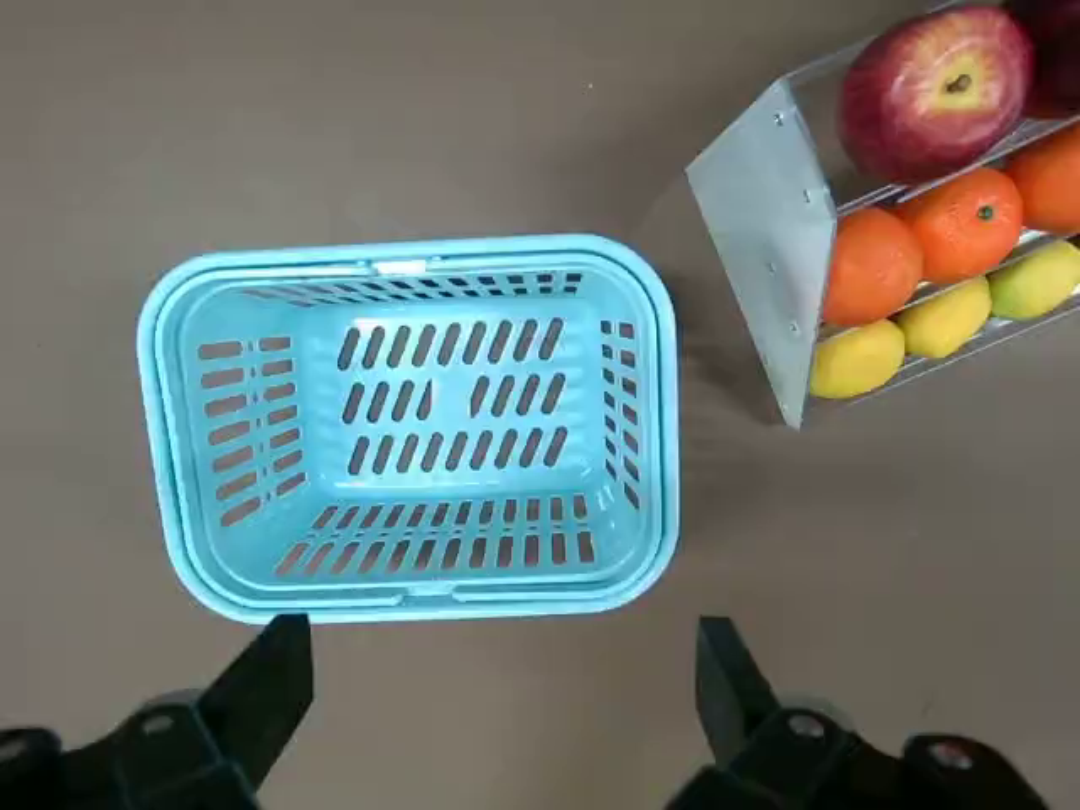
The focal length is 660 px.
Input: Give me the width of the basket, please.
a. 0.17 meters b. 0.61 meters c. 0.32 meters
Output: c
